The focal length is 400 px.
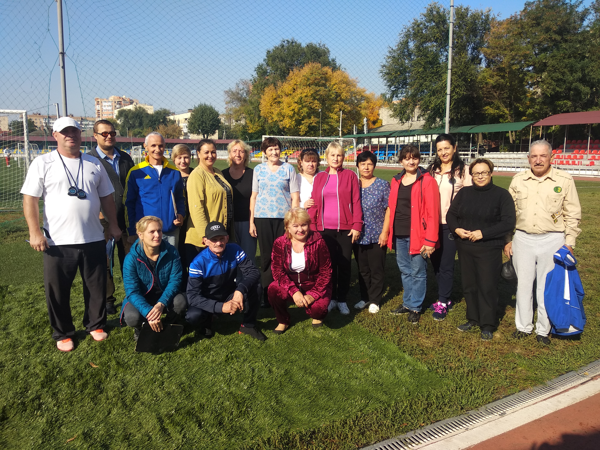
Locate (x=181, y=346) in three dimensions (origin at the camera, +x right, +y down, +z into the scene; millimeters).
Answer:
(-1112, 1139, 3771)

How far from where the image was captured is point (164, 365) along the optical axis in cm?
344

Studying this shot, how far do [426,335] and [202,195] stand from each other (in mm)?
2670

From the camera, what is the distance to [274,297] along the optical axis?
13.0ft

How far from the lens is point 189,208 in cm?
419

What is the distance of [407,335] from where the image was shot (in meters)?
3.99

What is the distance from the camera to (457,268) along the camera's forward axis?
631 centimetres

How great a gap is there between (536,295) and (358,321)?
173 cm

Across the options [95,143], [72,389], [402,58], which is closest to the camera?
[72,389]

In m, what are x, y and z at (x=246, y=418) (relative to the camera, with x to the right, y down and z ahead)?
(-0.36, 1.32, 2.75)

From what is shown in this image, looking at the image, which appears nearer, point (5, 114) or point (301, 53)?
point (5, 114)

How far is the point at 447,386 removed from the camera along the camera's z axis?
10.2ft

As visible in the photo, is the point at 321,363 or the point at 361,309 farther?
the point at 361,309

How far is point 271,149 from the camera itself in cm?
445

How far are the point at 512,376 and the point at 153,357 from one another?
120 inches

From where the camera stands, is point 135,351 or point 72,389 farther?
point 135,351

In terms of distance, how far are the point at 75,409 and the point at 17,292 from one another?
3137 millimetres

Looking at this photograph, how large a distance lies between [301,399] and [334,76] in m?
45.6

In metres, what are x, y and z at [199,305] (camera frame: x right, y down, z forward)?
(-0.94, 0.75, 3.77)

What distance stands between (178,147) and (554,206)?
13.0ft

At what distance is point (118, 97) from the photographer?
7.60 metres

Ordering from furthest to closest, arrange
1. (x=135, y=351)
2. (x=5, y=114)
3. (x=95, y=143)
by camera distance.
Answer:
(x=5, y=114) > (x=95, y=143) > (x=135, y=351)

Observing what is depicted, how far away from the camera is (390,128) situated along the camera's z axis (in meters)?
49.6
